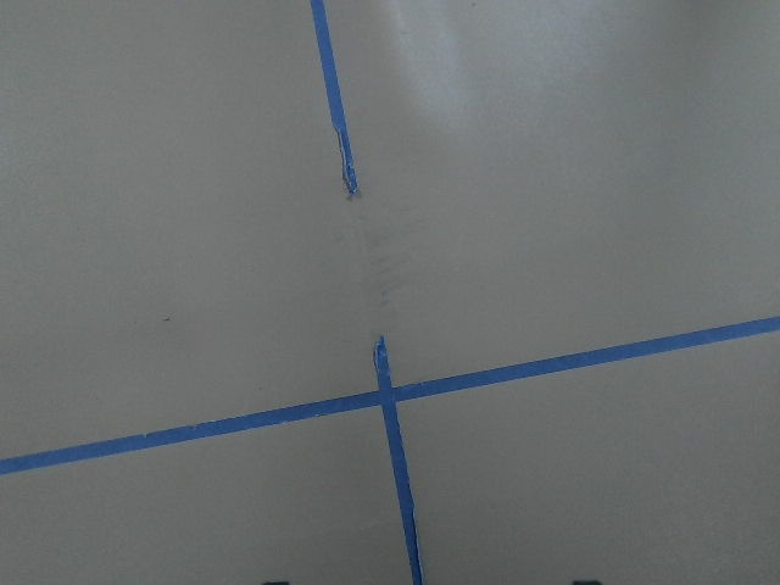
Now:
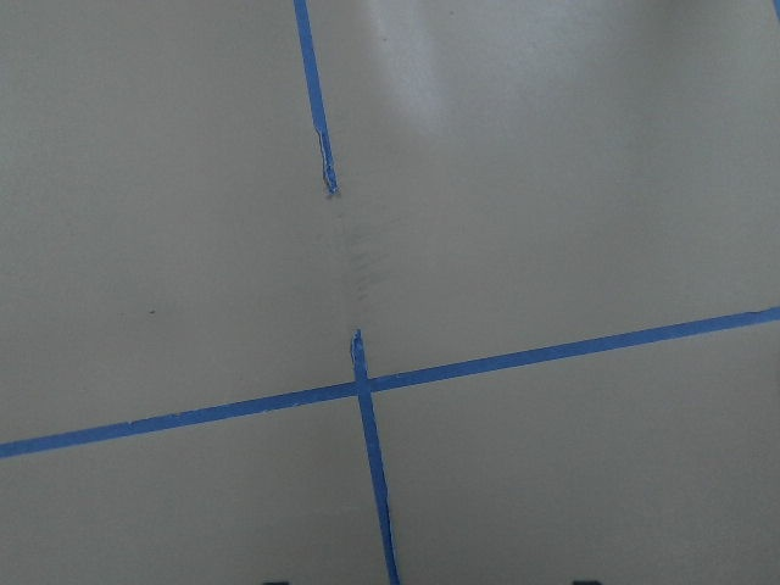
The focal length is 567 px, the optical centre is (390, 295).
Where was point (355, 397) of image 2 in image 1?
[379, 407]
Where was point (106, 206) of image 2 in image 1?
[118, 209]
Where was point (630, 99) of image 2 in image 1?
[661, 93]
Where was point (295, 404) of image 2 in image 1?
[316, 414]
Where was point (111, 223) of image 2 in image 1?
[123, 227]
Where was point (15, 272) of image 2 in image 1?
[24, 279]
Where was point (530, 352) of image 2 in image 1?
[561, 358]
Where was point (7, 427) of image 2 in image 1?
[18, 440]
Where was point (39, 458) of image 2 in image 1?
[51, 473]
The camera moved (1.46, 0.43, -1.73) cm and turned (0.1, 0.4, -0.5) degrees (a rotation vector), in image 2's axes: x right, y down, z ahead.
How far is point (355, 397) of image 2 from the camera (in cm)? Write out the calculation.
Same point in image 1: (379, 407)
Lens distortion: small
Corrected for the turn = (379, 407) rotated by (-0.1, -0.4, 0.5) degrees = (374, 408)
Shift in x = 374 - 355 = 19 px
Pixels from centre = 374 - 390 = -16 px
Depth = (focal length * move right - pixels from centre * move ahead) / shift = (567 * 1.46 - (-16) * (-1.73)) / 19 = (827.82 - 27.68) / 19 = 800.14 / 19 = 42.1 cm
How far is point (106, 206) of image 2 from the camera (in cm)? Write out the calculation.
Same point in image 1: (118, 209)
Lens distortion: small
Corrected for the turn = (118, 209) rotated by (-0.1, -0.4, 0.5) degrees = (114, 207)
Shift in x = 114 - 106 = 8 px, too small to triangulate
Depth by eye: about 43.1 cm
